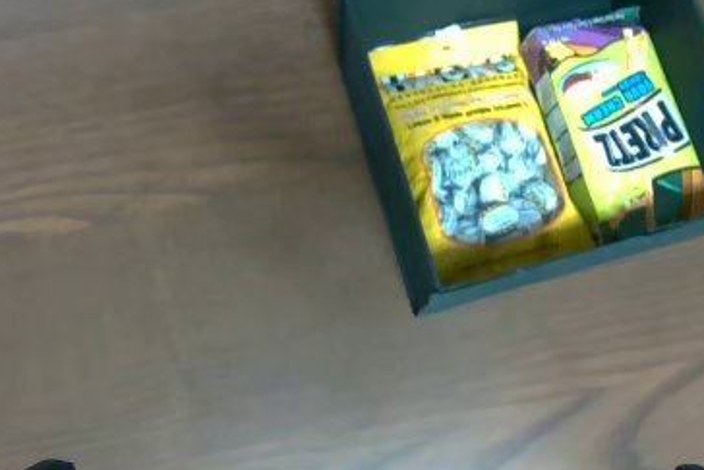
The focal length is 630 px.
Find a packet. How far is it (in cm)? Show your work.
Location: (617, 130)
Edges: (556, 143), (675, 102)
Apparent size = sqrt((675 - 556)^2 + (143 - 102)^2) = 126 px
Physical size: about 7.9 cm
Distance = focal length * physical size / apparent size = 630 * 7.9 / 126 = 39.5 cm
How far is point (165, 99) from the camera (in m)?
0.415
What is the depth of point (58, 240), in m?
0.396
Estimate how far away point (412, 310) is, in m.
0.393
